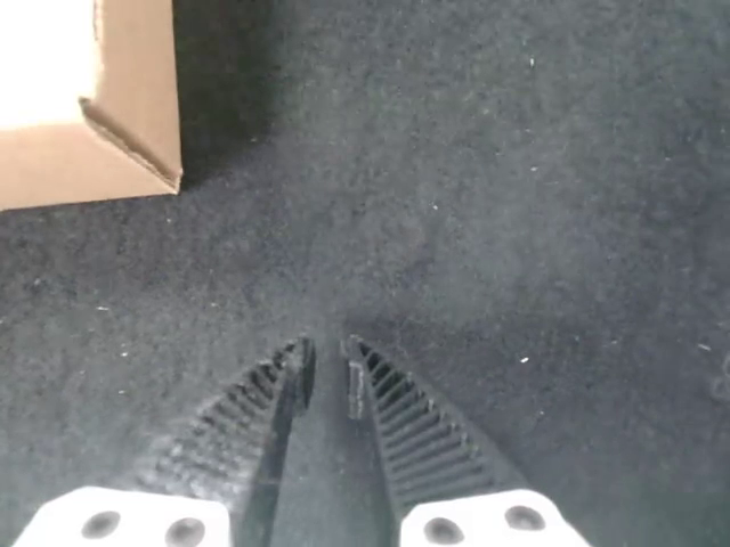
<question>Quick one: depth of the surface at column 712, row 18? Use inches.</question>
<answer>5.8 in</answer>
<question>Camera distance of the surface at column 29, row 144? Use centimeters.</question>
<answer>10.1 cm</answer>
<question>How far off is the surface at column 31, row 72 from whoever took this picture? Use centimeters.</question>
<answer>9.3 cm</answer>
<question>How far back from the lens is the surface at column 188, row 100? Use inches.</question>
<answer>5.9 in</answer>
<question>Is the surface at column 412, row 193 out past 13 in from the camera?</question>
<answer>no</answer>
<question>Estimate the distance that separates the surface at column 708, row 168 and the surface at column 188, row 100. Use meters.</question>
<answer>0.147 m</answer>
